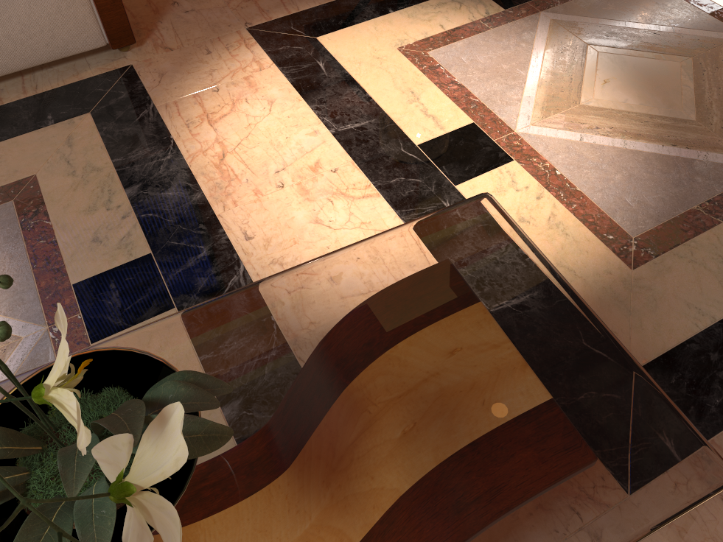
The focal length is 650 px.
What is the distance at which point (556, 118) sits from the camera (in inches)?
91.9

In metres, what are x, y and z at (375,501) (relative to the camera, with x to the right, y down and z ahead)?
(0.02, 0.36, 1.04)

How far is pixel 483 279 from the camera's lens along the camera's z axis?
50.8 inches

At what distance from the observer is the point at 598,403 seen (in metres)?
1.12

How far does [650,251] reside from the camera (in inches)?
76.4

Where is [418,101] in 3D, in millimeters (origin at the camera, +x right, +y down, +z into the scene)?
(213, -635, 2423)

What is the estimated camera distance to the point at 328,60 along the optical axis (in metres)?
2.61

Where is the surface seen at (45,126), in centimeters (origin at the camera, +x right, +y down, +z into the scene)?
(-118, -54, 242)

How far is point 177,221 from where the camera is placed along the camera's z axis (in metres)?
2.09

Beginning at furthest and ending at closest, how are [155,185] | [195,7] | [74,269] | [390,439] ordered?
[195,7] > [155,185] > [74,269] > [390,439]

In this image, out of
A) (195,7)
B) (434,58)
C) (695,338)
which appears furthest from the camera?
(195,7)

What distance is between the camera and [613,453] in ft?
3.50

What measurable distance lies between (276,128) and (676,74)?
154 cm

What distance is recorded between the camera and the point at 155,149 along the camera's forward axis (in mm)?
2312

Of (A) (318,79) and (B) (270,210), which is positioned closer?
(B) (270,210)

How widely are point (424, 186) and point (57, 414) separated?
4.71 ft

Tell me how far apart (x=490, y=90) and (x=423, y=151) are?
43cm

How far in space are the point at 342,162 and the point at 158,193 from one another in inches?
24.7

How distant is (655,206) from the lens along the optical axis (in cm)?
205

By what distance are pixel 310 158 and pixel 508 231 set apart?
3.47 ft

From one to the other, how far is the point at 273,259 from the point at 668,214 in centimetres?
124

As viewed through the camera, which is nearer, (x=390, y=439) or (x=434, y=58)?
(x=390, y=439)

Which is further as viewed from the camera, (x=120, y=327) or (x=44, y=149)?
(x=44, y=149)
